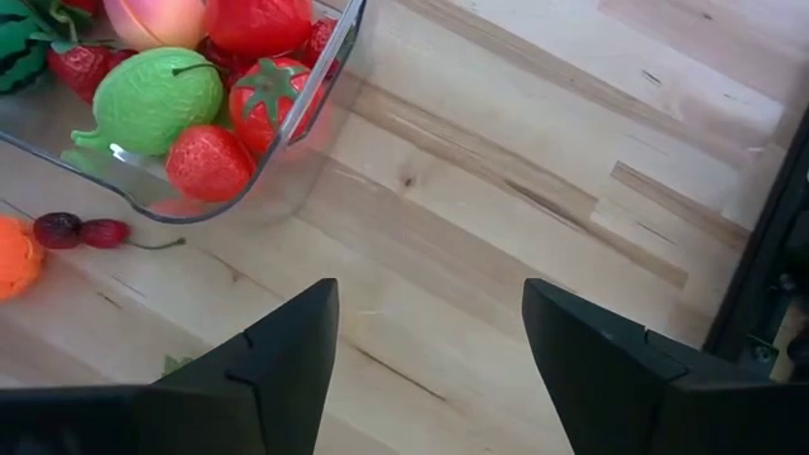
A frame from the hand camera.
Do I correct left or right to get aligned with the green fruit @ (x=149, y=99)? left
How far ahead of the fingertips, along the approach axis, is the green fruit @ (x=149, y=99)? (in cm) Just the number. 12.8
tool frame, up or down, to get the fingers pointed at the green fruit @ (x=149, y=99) up
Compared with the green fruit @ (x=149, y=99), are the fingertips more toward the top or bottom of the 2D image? bottom
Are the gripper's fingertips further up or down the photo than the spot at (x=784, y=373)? up
